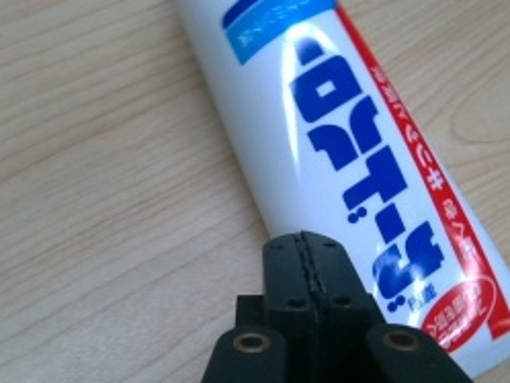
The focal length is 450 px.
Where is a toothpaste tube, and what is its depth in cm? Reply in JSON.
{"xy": [347, 177], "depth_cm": 11.0}
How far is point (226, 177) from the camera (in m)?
0.13
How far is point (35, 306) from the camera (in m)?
0.12
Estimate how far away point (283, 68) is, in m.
0.11
